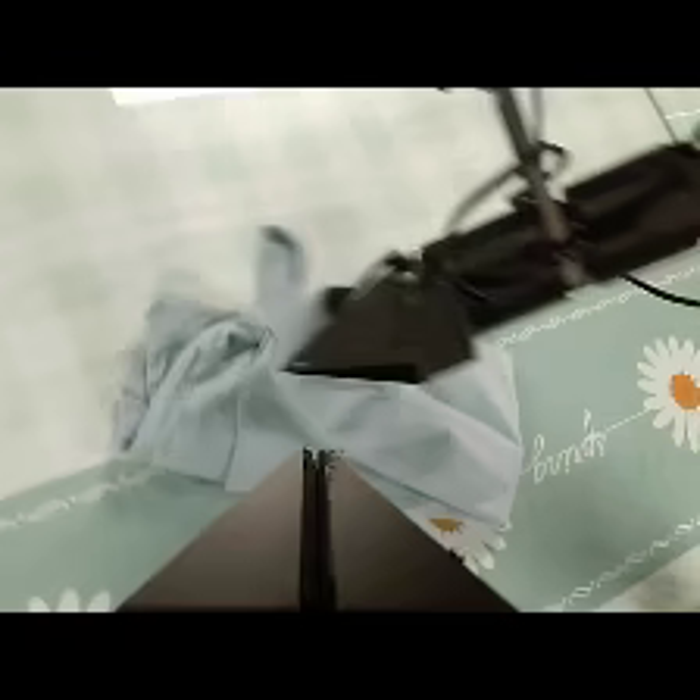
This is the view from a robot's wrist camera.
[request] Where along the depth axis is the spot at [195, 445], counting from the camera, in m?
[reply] Roughly 0.559m.
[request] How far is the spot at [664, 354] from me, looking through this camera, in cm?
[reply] Roughly 76.8cm.
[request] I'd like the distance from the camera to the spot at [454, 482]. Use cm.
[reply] Roughly 63.0cm.
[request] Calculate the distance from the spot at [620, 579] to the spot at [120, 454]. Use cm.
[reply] Roughly 44.4cm.
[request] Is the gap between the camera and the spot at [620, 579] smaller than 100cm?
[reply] Yes.
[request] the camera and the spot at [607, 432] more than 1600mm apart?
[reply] No.
